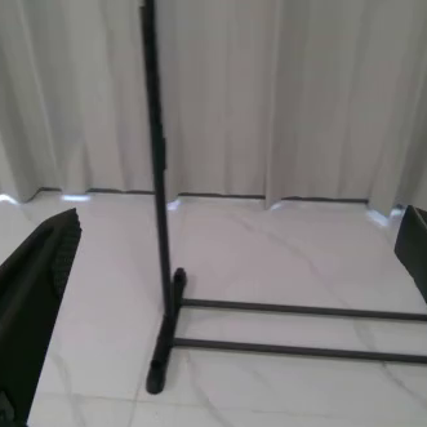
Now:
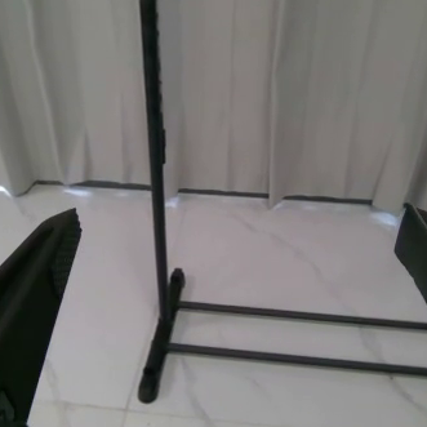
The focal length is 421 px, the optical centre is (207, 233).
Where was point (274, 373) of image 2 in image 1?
[273, 364]
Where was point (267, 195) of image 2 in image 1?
[264, 196]
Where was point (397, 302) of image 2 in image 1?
[390, 295]
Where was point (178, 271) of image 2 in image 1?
[180, 270]
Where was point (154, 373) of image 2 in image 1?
[160, 366]
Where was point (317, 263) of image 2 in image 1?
[313, 261]
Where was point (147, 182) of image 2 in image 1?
[149, 187]
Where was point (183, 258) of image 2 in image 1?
[185, 259]
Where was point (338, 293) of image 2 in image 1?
[333, 288]
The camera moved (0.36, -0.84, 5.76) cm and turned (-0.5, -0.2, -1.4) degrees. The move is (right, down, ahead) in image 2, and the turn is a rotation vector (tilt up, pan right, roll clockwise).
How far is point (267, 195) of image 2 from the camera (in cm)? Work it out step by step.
Same point in image 1: (264, 196)
Lens distortion: small
Corrected for the turn = (264, 196) rotated by (0.5, 0.2, 1.4) degrees = (266, 194)
Parallax in x = 266 - 267 = -1 px, too small to triangulate
Depth ~ 156.4 cm
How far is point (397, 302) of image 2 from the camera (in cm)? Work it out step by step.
Same point in image 1: (390, 295)
Lens distortion: small
Corrected for the turn = (390, 295) rotated by (0.5, 0.2, 1.4) degrees = (390, 296)
Parallax in x = 390 - 397 = -7 px, too small to triangulate
Depth ~ 114.2 cm
